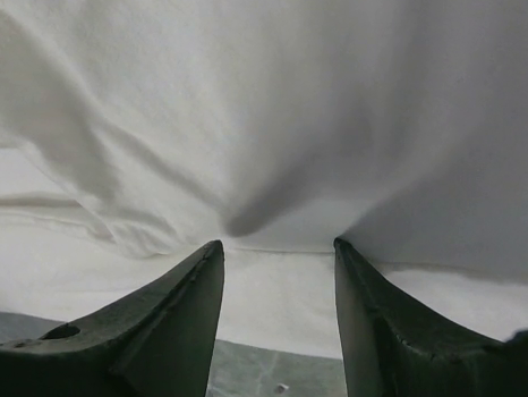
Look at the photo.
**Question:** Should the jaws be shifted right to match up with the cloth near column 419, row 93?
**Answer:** yes

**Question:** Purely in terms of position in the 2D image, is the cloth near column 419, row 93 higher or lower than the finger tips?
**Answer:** higher

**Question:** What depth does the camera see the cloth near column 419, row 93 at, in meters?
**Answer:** 0.114

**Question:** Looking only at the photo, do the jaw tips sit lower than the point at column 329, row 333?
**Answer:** no

